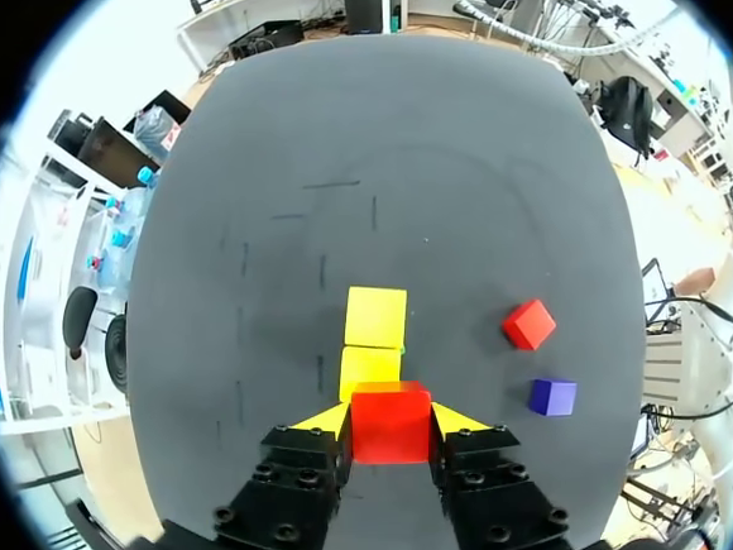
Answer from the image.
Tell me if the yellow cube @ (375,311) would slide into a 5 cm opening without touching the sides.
yes
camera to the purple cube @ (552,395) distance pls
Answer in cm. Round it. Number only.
18
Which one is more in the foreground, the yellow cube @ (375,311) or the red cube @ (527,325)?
yellow cube
